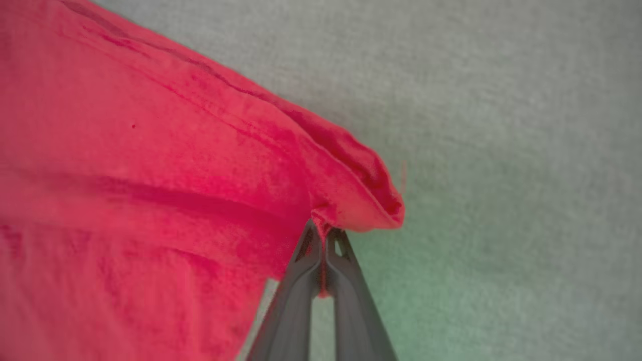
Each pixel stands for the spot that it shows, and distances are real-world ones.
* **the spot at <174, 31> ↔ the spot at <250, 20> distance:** 4.4 centimeters
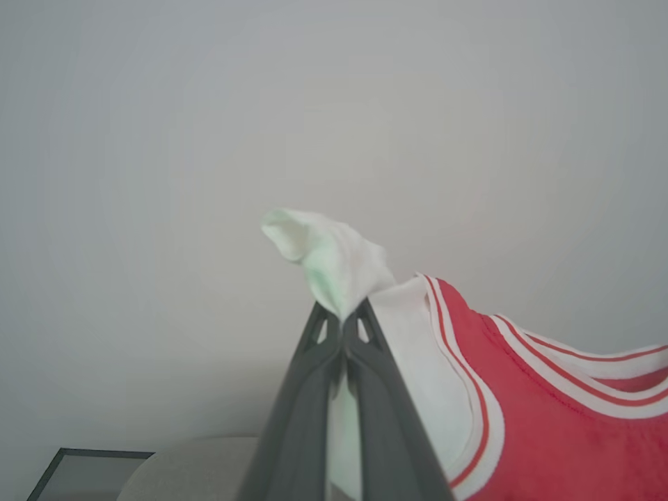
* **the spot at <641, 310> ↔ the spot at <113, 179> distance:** 78.5 centimeters
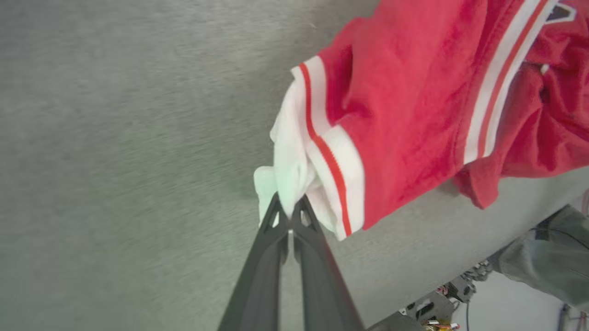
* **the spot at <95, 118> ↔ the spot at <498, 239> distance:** 40.7 centimeters
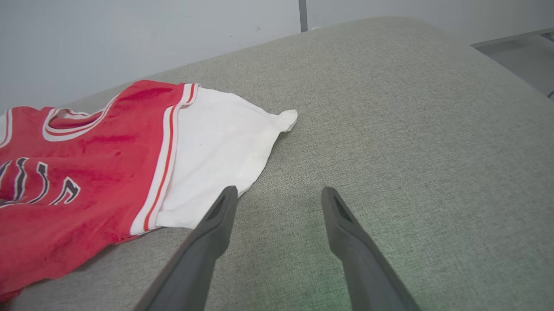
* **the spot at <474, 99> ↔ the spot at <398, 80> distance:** 6.8 centimeters
